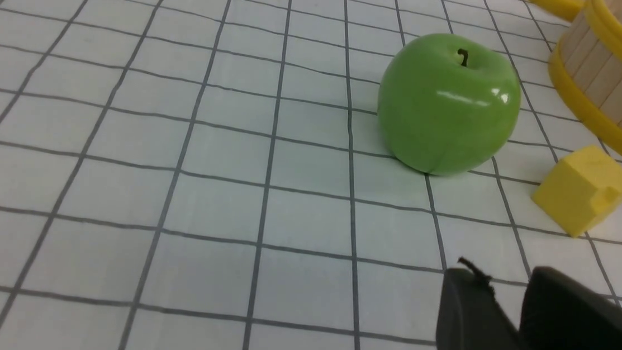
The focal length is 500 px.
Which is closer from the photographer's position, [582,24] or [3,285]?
[3,285]

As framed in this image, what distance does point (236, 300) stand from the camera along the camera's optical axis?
0.23 metres

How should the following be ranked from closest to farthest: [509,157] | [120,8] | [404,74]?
[404,74] < [509,157] < [120,8]

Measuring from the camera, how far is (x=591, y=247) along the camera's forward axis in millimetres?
298

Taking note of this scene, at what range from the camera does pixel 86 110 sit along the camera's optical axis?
0.943 ft

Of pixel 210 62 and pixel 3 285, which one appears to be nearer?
pixel 3 285

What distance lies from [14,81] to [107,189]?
0.10 m

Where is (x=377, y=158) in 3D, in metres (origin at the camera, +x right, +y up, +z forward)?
(0.041, 0.010, 0.312)

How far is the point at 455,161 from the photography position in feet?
0.95

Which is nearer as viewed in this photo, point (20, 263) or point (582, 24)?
point (20, 263)

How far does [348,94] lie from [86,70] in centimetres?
16.9

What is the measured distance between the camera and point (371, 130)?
33.0 cm

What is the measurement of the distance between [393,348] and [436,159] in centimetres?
11.3

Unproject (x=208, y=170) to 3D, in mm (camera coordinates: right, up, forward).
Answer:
(-56, 2, 275)

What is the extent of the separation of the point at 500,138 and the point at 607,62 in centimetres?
15.5

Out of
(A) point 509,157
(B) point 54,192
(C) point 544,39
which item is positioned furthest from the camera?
(C) point 544,39

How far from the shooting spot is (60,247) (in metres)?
0.23

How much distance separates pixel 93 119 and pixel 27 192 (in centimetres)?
5.9

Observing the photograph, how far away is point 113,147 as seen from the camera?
0.893 ft

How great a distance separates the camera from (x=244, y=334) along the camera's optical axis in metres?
0.21

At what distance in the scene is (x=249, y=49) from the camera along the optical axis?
365 mm

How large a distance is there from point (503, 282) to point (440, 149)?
78mm

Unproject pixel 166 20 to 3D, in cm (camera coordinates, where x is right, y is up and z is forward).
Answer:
(-10.5, 11.2, 36.7)
